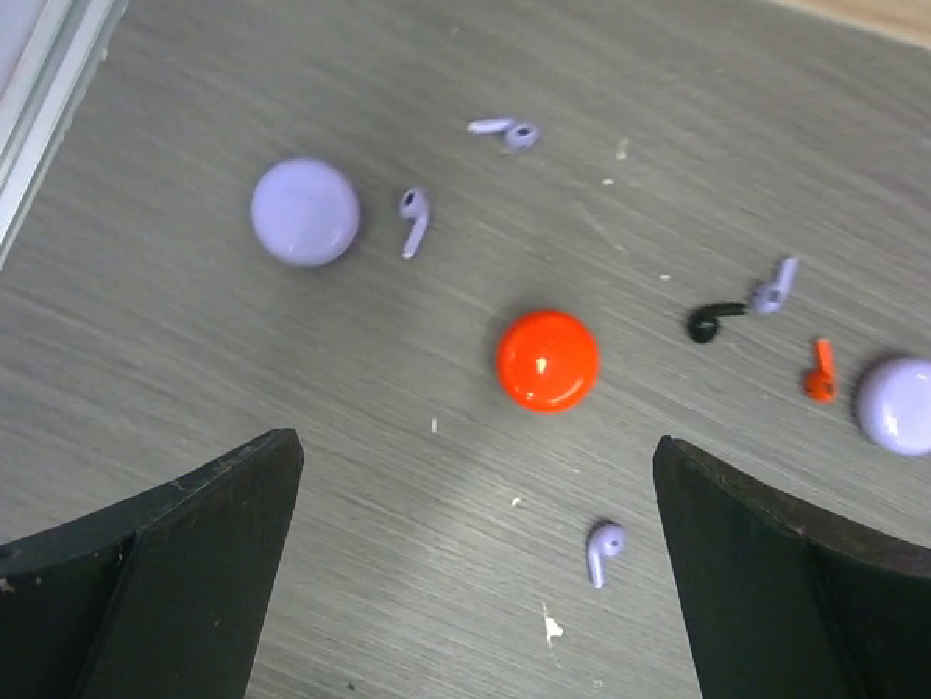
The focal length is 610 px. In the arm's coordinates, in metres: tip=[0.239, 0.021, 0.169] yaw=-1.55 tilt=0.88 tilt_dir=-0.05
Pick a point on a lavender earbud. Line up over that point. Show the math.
Lavender earbud: at (605, 542)
Spot straight below the gripper: (451, 409)
Offset right in the picture: about 0.077 m
Offset up in the picture: about -0.065 m
Picture right, in the arm's axes = (cos(yaw), sin(yaw)) = (cos(-1.55), sin(-1.55)) = (0.021, -1.000)
Picture up, in the arm's axes = (-sin(yaw), cos(yaw)) = (1.000, 0.021)
Move = offset right * picture right + offset up * picture up = 0.077 * (0.021, -1.000) + (-0.065) * (1.000, 0.021) = (-0.063, -0.078) m
New position = tip + move = (0.239, 0.021) + (-0.063, -0.078) = (0.176, -0.057) m
Length of the move = sqrt((-0.063)^2 + (-0.078)^2) = 0.100 m
Already lined up (within 0.02 m)? 0.100 >= 0.02, so no
